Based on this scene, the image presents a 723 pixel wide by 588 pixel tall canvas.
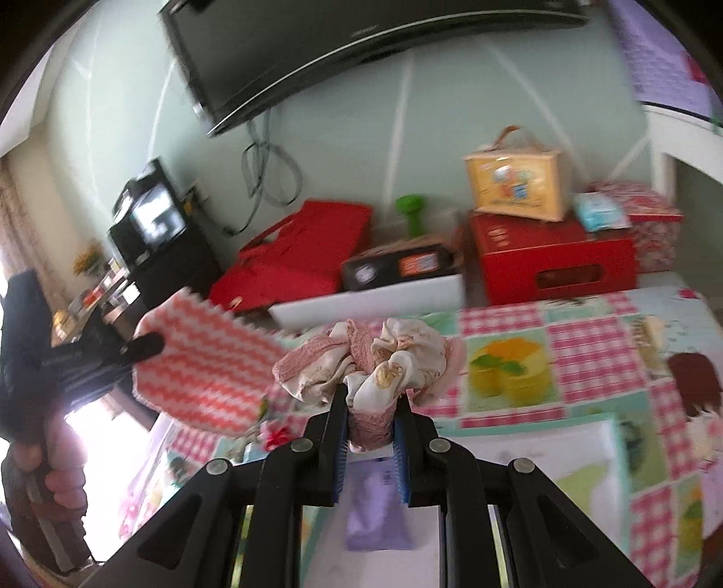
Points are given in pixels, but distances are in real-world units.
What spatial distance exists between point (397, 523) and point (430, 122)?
71.9 centimetres

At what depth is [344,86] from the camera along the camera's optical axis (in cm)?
49.0

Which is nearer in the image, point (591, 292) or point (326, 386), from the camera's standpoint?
point (326, 386)

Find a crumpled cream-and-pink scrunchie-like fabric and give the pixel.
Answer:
(384, 362)

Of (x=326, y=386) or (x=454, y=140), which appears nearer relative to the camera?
(x=326, y=386)

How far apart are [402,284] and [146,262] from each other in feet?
2.33

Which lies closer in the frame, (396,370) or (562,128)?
(396,370)

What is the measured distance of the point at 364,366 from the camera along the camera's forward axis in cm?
12.2

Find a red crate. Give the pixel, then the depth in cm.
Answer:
[551, 260], 39.3 cm

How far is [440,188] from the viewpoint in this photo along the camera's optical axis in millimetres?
615

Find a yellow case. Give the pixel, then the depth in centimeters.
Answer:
(520,186), 43.1 centimeters

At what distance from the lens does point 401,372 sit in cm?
10.8

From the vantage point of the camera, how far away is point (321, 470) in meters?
0.07

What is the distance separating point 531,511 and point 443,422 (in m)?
0.26

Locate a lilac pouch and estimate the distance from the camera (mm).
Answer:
[377, 511], 212 mm

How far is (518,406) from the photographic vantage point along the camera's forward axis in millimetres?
261

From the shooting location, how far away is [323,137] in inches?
23.39

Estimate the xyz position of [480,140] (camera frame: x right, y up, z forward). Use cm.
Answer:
(26.3, 41.2, 50.6)

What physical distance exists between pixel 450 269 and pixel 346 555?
1.401 ft

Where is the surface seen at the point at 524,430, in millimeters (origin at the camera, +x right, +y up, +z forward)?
(153, -108, 222)

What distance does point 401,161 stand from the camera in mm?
596
